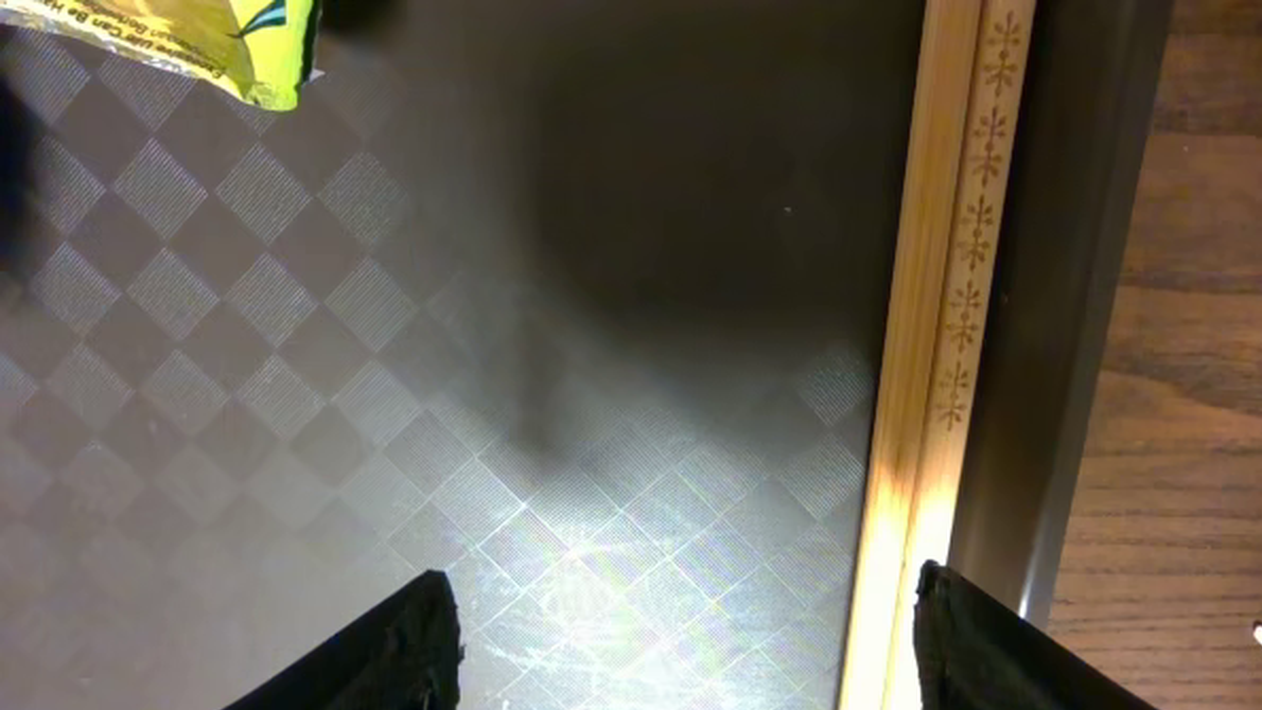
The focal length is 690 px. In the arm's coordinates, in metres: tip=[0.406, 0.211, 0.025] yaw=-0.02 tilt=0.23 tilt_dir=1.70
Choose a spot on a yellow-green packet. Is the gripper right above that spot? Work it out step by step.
Yellow-green packet: at (213, 43)
Going straight down, the gripper lands at: (679, 531)
Offset right in the picture ≈ -0.065 m
Offset up in the picture ≈ 0.080 m
Picture right, in the arm's axes = (cos(yaw), sin(yaw)) = (cos(-0.02), sin(-0.02)) = (1.000, -0.020)
Picture up, in the arm's axes = (-sin(yaw), cos(yaw)) = (0.020, 1.000)
Move = offset right × picture right + offset up × picture up = -0.065 × (1.000, -0.020) + 0.080 × (0.020, 1.000) = (-0.063, 0.081) m
Goal = tip + move = (0.406, 0.211) + (-0.063, 0.081) = (0.343, 0.292) m
Distance to move = √((-0.063)² + 0.081²) = 0.103 m
Lined up (within 0.02 m)? 0.103 ≥ 0.02, so no
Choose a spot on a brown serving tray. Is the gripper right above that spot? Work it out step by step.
Brown serving tray: at (531, 316)
Going straight down, the gripper lands at: (679, 531)
Offset right in the picture ≈ -0.026 m
Offset up in the picture ≈ 0.039 m
Picture right, in the arm's axes = (cos(yaw), sin(yaw)) = (cos(-0.02), sin(-0.02)) = (1.000, -0.020)
Picture up, in the arm's axes = (-sin(yaw), cos(yaw)) = (0.020, 1.000)
Move = offset right × picture right + offset up × picture up = -0.026 × (1.000, -0.020) + 0.039 × (0.020, 1.000) = (-0.025, 0.040) m
Goal = tip + move = (0.406, 0.211) + (-0.025, 0.040) = (0.381, 0.251) m
Distance to move = √((-0.025)² + 0.040²) = 0.047 m
Lined up (within 0.02 m)? 0.047 ≥ 0.02, so no
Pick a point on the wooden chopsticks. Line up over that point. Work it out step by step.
Wooden chopsticks: at (944, 361)
Going straight down, the gripper lands at: (679, 531)
Offset right in the picture ≈ 0.044 m
Offset up in the picture ≈ 0.033 m
Picture right, in the arm's axes = (cos(yaw), sin(yaw)) = (cos(-0.02), sin(-0.02)) = (1.000, -0.020)
Picture up, in the arm's axes = (-sin(yaw), cos(yaw)) = (0.020, 1.000)
Move = offset right × picture right + offset up × picture up = 0.044 × (1.000, -0.020) + 0.033 × (0.020, 1.000) = (0.045, 0.032) m
Goal = tip + move = (0.406, 0.211) + (0.045, 0.032) = (0.451, 0.243) m
Distance to move = √(0.045² + 0.032²) = 0.055 m
Lined up before moving (within 0.02 m)? 0.055 ≥ 0.02, so no
